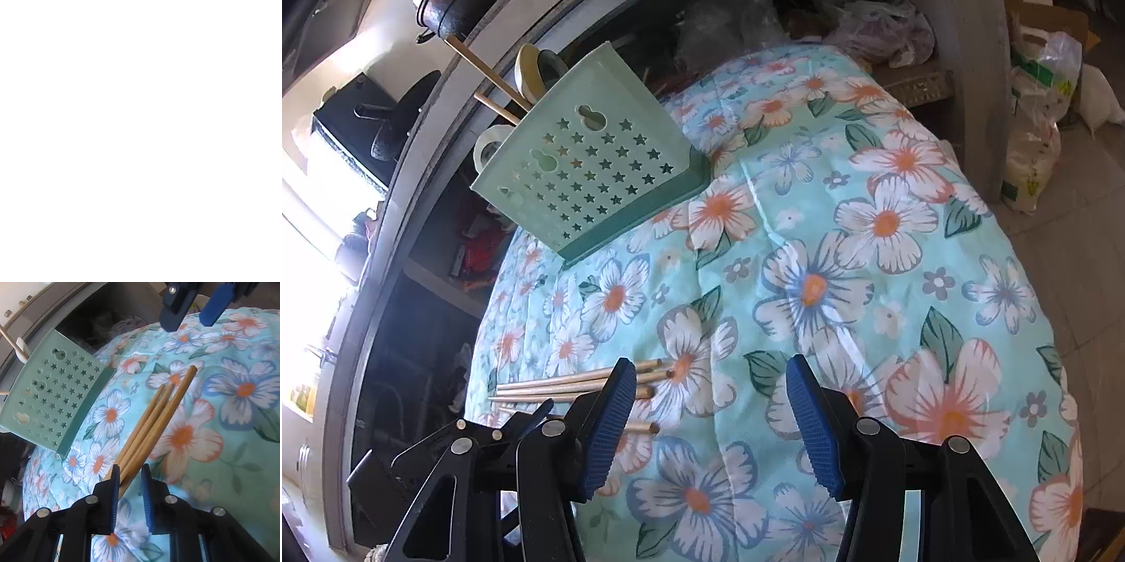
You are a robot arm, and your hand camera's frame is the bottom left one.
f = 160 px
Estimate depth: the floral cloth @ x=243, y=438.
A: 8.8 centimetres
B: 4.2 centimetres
A
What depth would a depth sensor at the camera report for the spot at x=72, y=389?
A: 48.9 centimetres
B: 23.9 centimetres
B
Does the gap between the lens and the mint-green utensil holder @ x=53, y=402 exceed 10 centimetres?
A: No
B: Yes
B
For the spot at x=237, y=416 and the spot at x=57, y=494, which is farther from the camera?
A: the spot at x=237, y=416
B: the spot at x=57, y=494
B
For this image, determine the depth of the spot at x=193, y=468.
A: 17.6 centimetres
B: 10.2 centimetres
B
